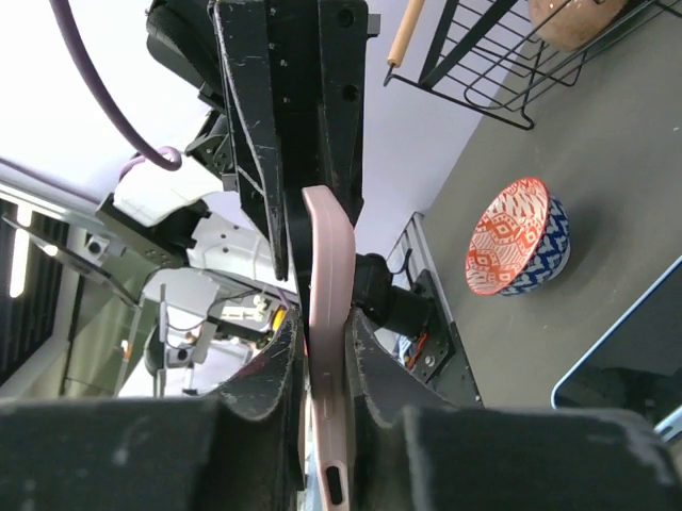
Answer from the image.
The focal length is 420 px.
* **Euclidean distance to the pink phone case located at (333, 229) from fingertips (cm):** 4
* **left/right shift for the red patterned bowl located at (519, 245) (cm):** 19 right
* **the red patterned bowl along-axis offset from fingertips (cm):** 20
